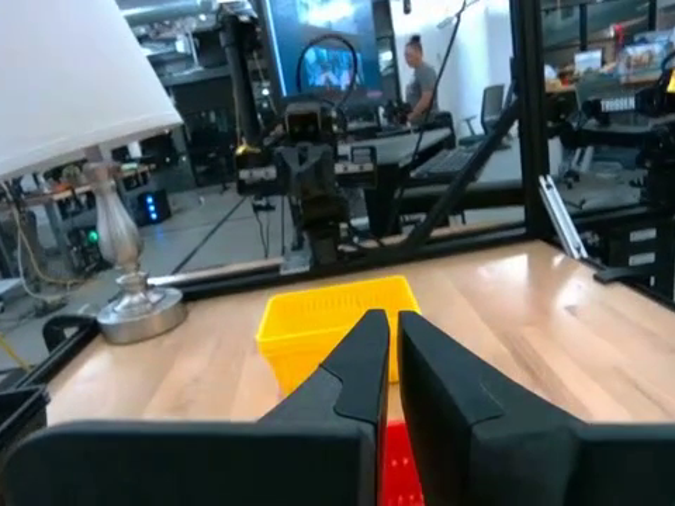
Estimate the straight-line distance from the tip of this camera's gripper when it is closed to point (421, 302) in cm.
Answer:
50.8

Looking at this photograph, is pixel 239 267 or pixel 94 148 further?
pixel 239 267

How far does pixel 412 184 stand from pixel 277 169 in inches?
21.46

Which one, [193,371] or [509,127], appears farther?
[509,127]

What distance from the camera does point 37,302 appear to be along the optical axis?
13.003ft

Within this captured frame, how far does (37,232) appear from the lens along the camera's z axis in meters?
4.457

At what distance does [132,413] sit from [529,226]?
0.649 metres

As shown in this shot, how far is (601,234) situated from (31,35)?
2.826ft

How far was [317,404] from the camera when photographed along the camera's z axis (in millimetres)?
63

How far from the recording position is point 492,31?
170.29 inches

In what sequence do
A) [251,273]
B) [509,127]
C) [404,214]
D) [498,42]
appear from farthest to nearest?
1. [498,42]
2. [404,214]
3. [251,273]
4. [509,127]

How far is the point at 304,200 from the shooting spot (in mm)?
730

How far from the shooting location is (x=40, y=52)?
1.669 ft

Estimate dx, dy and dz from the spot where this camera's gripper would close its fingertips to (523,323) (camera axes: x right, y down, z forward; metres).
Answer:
(0.195, 0.059, 0.392)

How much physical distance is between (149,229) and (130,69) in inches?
197.16

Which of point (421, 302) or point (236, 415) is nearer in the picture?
point (236, 415)

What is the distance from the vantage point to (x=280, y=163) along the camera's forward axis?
0.563 metres

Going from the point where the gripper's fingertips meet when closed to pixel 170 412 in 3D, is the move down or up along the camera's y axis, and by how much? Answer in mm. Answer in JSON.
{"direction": "down", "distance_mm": 139}

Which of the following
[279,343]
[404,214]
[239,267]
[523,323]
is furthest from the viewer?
[404,214]

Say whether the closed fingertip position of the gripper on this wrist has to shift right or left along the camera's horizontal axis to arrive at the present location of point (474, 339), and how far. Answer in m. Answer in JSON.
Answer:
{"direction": "right", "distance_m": 0.135}

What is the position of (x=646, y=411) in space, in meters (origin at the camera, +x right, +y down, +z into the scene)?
(0.236, 0.121, 0.340)

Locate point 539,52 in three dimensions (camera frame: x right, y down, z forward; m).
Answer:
(0.305, -0.303, 0.682)

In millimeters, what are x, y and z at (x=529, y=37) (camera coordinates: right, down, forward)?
(287, -323, 674)

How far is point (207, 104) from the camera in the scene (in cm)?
476.9

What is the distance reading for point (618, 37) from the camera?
4.266m

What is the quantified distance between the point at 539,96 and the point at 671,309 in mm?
382

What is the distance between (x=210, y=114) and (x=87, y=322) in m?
4.520
